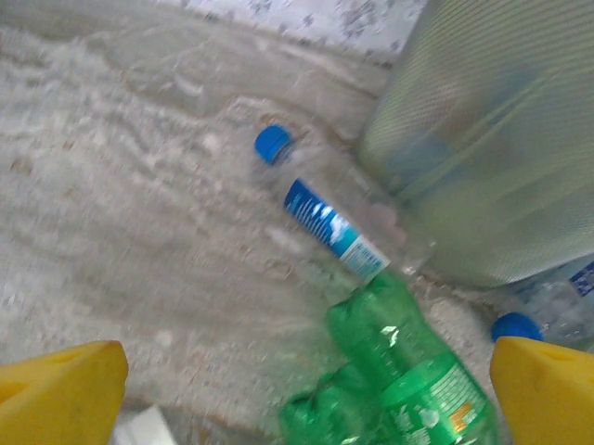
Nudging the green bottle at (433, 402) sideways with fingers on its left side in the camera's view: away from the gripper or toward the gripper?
away from the gripper
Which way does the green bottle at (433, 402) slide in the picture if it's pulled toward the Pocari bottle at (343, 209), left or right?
left
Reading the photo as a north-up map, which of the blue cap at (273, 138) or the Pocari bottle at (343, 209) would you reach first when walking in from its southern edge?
the Pocari bottle
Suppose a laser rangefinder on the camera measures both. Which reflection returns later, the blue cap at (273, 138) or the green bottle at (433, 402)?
the blue cap
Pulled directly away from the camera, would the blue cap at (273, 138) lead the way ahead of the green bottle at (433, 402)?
yes
